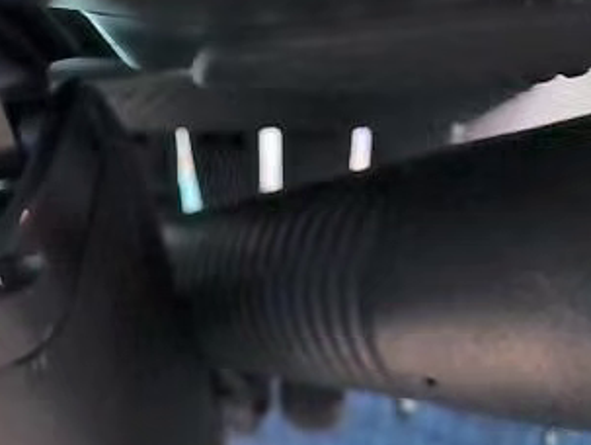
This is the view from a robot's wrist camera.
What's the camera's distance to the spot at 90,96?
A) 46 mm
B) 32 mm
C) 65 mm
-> C
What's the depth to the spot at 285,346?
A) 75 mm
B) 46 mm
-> A
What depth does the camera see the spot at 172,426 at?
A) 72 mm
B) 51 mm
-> A
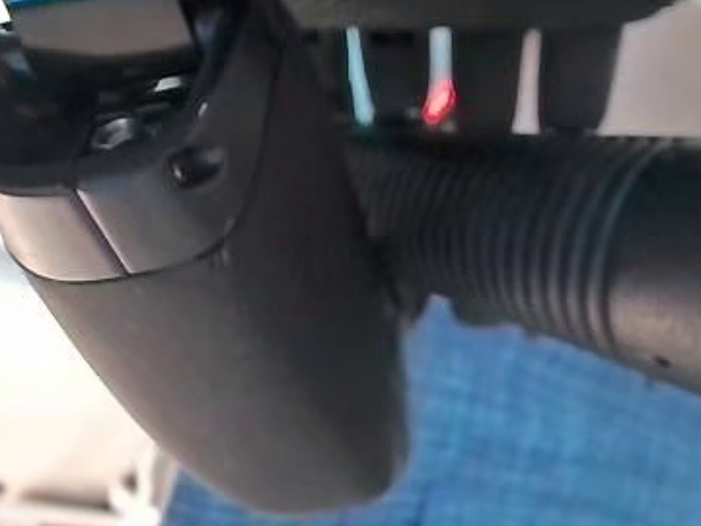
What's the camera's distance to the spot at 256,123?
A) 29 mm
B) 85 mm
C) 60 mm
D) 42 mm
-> C
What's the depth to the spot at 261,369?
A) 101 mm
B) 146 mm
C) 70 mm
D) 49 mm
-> C
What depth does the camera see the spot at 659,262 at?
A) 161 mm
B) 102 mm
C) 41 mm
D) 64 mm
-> D
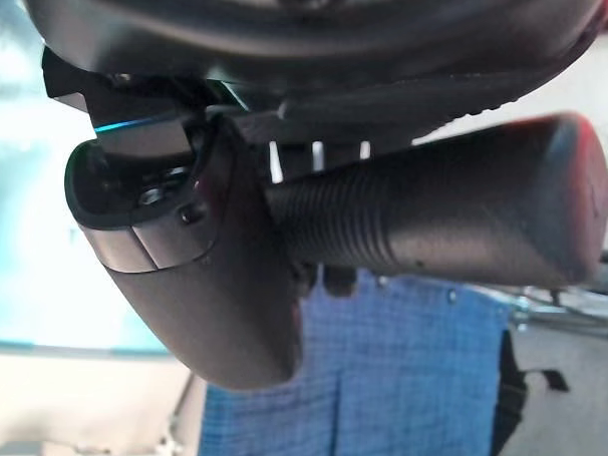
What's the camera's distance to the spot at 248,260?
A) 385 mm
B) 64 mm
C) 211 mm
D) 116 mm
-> B
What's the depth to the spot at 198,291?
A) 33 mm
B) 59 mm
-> B
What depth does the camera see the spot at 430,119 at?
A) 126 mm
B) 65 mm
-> B
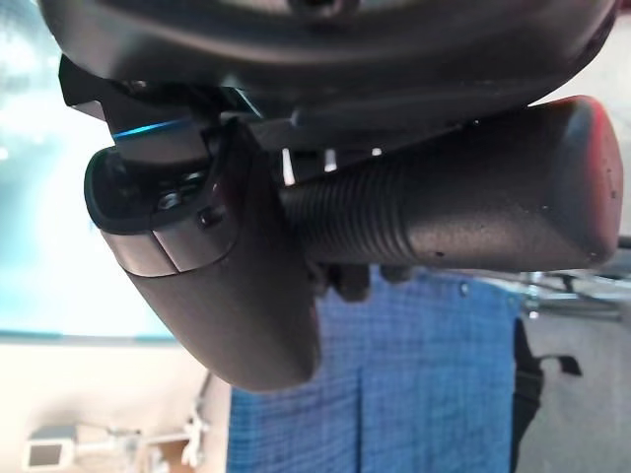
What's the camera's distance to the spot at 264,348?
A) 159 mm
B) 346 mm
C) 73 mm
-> C
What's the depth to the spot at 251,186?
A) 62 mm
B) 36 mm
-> A
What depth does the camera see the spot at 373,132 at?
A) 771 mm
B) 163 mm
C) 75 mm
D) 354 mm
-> C
